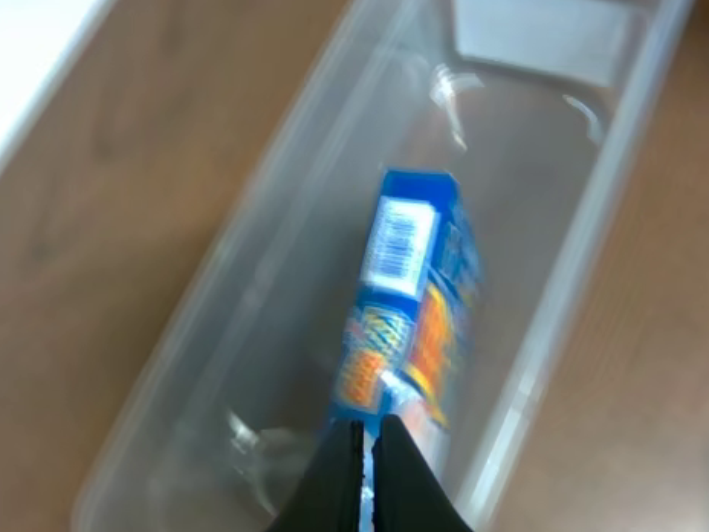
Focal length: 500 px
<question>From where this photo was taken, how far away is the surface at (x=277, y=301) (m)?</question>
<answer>0.302 m</answer>
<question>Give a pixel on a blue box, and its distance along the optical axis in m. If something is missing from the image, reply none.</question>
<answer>(x=407, y=312), 0.164 m</answer>
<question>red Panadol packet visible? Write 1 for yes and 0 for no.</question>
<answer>0</answer>
